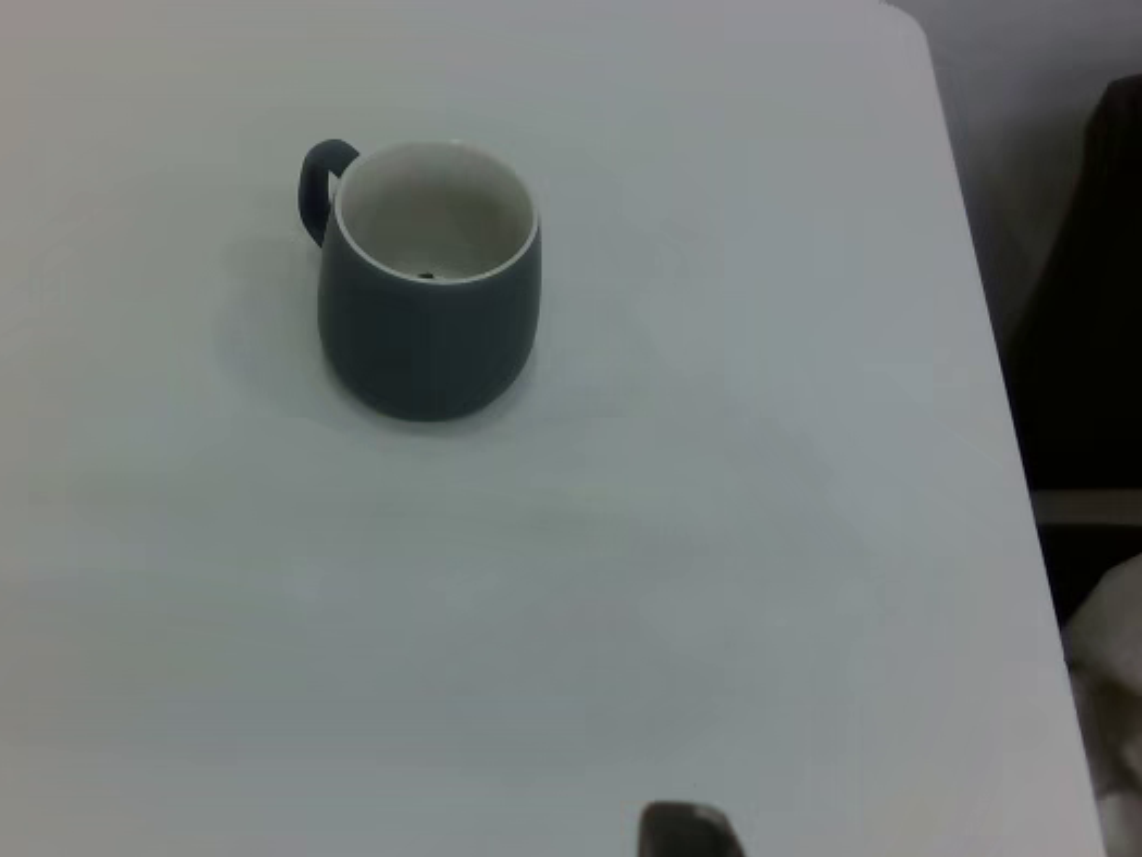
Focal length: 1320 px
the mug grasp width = 8.7 centimetres.
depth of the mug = 55.6 centimetres.
